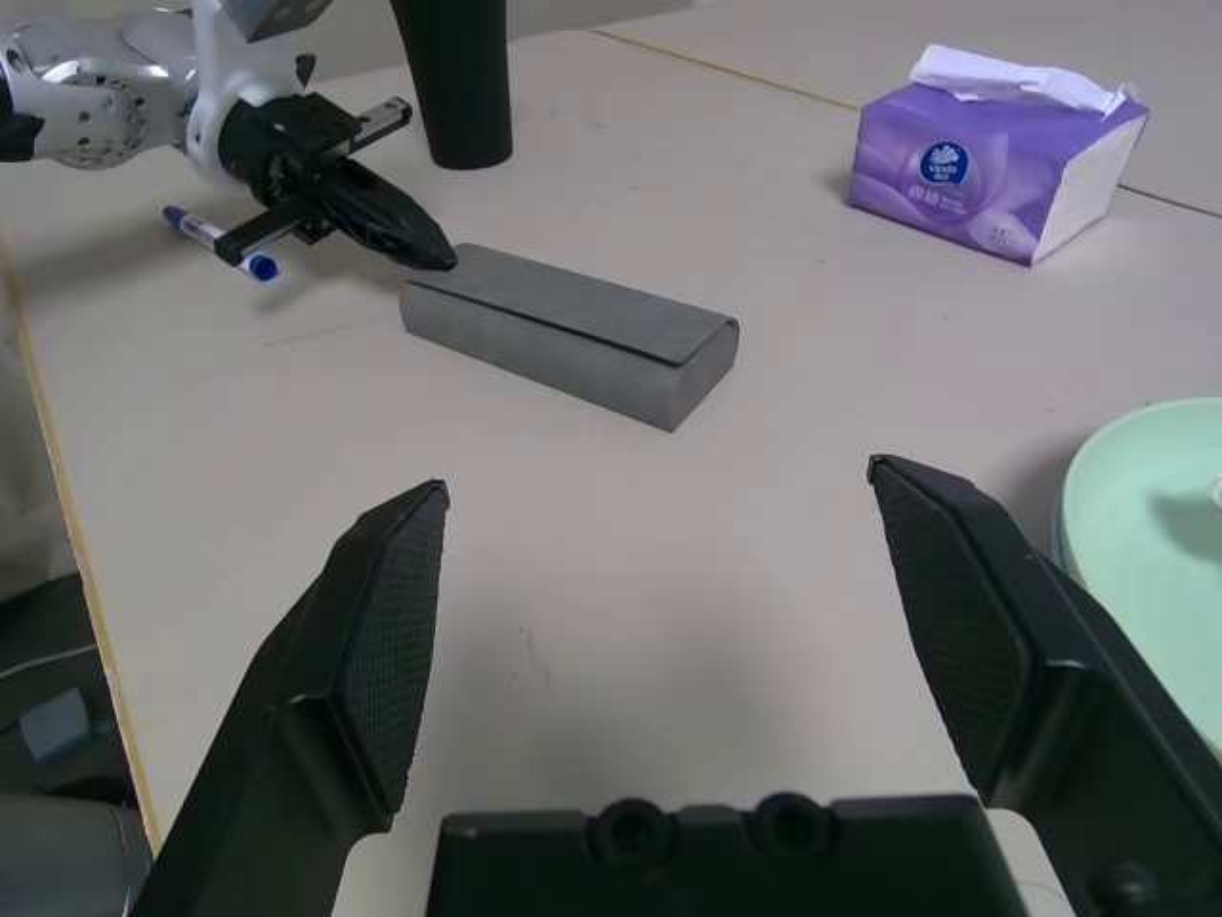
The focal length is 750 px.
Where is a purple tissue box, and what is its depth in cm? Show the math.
Location: (1007, 180)
Endpoints: (855, 166), (1116, 185)
Size in the image = sqrt((1116 - 855)**2 + (185 - 166)**2) = 262 px
Physical size ~ 14.2 cm
Depth = focal length * physical size / size in the image = 750 * 14.2 / 262 = 40.6 cm
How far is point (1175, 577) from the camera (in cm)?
24.1
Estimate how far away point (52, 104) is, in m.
0.333
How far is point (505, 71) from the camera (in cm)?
51.6
